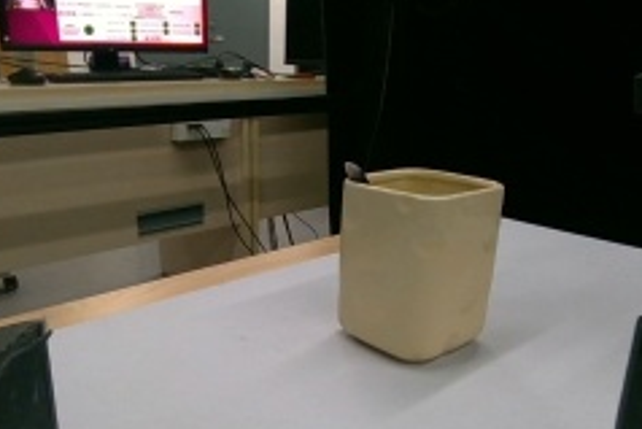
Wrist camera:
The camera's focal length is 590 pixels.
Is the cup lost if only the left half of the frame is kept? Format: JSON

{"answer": "yes"}

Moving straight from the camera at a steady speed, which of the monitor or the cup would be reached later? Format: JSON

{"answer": "the monitor"}

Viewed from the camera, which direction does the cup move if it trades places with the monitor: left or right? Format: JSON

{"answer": "left"}

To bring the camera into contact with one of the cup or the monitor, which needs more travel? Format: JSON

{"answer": "the monitor"}

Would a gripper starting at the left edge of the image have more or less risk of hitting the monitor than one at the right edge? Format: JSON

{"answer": "more"}

